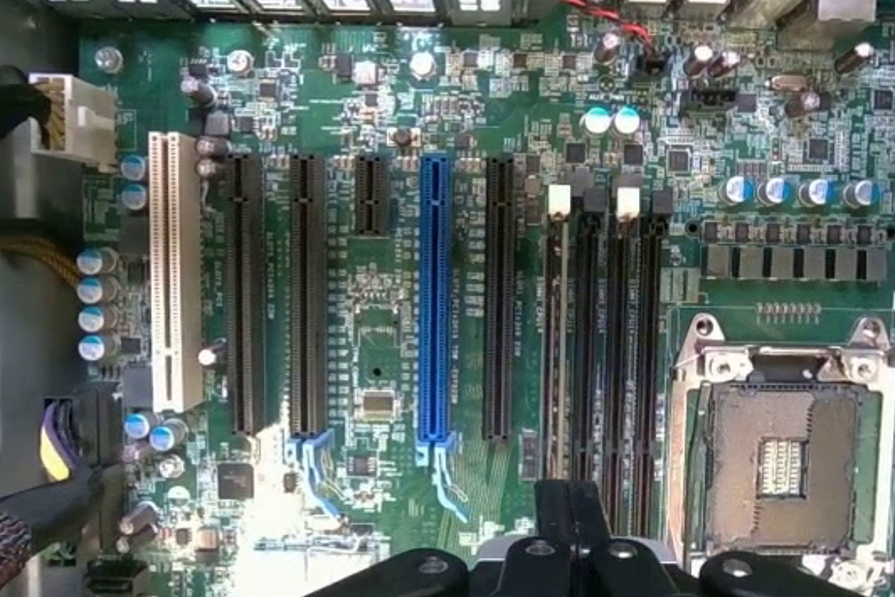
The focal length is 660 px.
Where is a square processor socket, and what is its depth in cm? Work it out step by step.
Location: (783, 453)
Opposite edges: (782, 385), (782, 550)
Apparent span = 550 - 385 = 165 px
Real span: about 5.6 cm
Distance = focal length * real span / apparent span = 660 * 5.6 / 165 = 22.4 cm
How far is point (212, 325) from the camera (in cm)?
21.5
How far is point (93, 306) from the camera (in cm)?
20.7
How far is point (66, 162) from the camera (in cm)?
20.6
